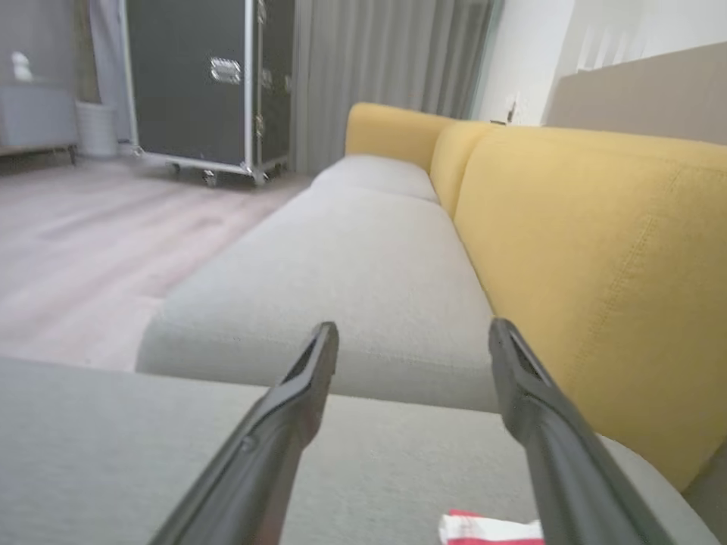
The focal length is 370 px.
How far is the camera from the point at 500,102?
2.28 metres

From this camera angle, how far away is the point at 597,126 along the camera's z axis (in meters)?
1.09

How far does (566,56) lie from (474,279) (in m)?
1.20

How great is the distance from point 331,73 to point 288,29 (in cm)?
50.5

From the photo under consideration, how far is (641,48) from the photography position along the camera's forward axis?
4.307ft

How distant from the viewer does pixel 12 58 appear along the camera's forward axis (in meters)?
2.45

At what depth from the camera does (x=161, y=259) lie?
4.979ft

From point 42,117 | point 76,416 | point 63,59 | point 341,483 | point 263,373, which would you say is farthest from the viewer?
point 63,59

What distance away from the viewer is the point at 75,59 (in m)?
2.83

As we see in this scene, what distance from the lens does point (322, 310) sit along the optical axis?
0.57m

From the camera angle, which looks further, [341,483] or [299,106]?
[299,106]

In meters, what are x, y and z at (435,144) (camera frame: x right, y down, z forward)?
(0.479, -0.845, 2.515)

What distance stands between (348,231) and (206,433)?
2.128ft

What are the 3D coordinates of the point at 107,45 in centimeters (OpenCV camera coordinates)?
(-189.3, -169.0, 306.2)

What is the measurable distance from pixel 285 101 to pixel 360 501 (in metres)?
3.18

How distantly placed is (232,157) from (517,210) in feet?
7.04

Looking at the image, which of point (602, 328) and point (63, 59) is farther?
point (63, 59)

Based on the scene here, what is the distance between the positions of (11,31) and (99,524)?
10.845 ft

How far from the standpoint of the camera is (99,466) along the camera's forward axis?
0.896 ft

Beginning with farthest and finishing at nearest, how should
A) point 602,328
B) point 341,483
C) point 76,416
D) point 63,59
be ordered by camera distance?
point 63,59
point 602,328
point 76,416
point 341,483

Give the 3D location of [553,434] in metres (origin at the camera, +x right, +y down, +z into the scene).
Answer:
(0.037, 0.032, 0.066)

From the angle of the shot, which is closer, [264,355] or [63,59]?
[264,355]

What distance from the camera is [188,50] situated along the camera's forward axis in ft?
7.46
